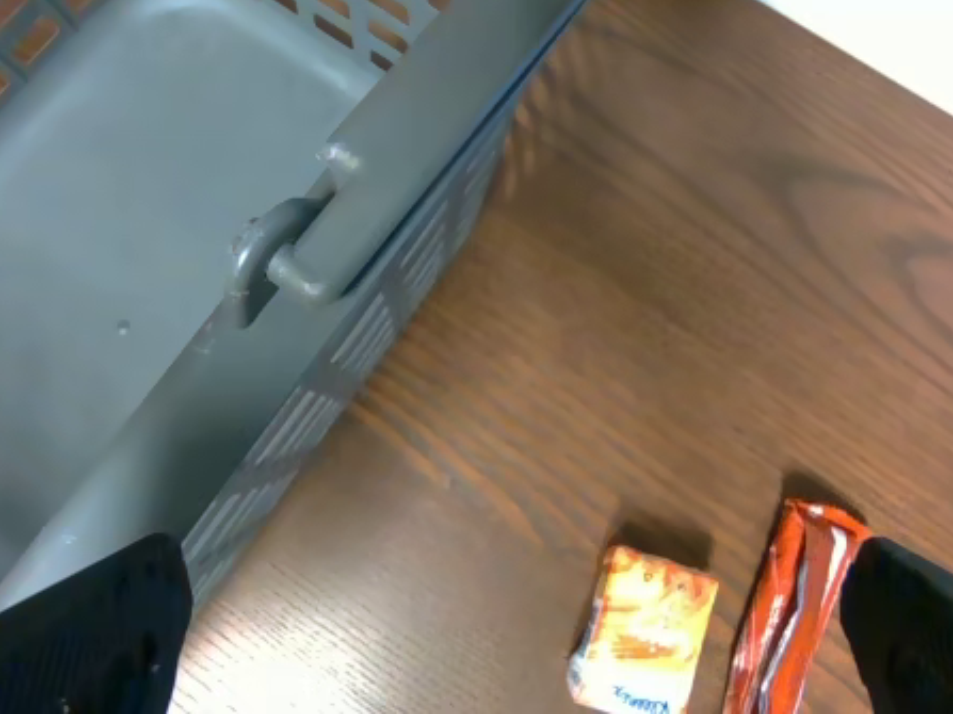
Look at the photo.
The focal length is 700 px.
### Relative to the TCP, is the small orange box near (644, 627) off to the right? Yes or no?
Yes

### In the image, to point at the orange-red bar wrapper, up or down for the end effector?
down

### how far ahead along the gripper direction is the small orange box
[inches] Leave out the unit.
6.3

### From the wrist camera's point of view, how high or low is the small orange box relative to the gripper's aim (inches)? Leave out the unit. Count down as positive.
7.7

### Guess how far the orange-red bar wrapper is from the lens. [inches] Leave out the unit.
13.9

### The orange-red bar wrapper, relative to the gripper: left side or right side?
right

